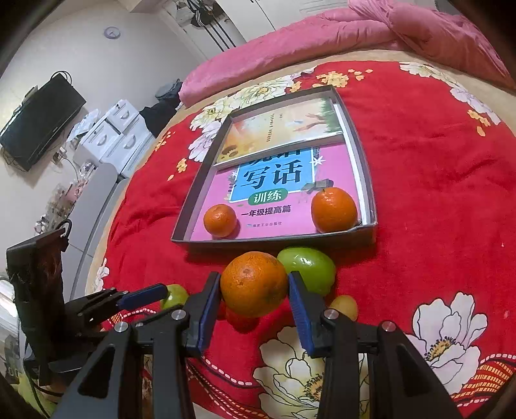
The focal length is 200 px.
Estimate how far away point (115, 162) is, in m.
1.105
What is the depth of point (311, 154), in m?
0.241
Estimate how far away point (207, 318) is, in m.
0.080
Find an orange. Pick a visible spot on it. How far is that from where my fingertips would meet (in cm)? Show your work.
Where the fingertips would meet: at (257, 280), depth ≈ 12.9 cm
Orange: at (253, 281), depth ≈ 10.2 cm
Forward = object depth - fingertip depth = 10.2 - 12.9 = -2.7 cm
Right of the fingertips ≈ -0.2 cm
Down from the fingertips ≈ -0.7 cm
Straight-line distance = √(forward² + right² + down²) = √((-2.7)² + (-0.2)² + (-0.7)²) = 2.8 cm
